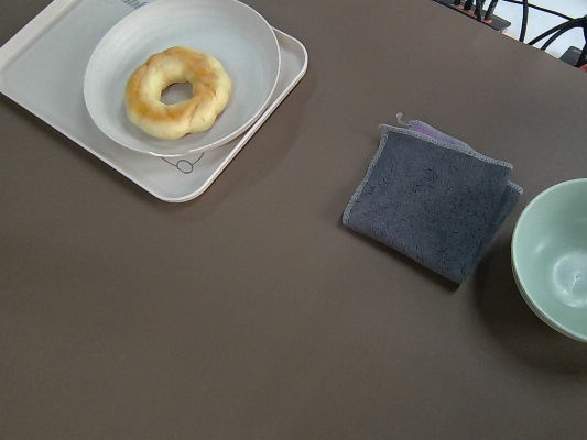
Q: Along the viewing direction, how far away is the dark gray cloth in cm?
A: 46.6 centimeters
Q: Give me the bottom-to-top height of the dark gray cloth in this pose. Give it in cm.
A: 1.5 centimeters
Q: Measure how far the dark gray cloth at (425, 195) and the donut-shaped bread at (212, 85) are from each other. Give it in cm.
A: 23.3 centimeters
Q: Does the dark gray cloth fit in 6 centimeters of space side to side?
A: no
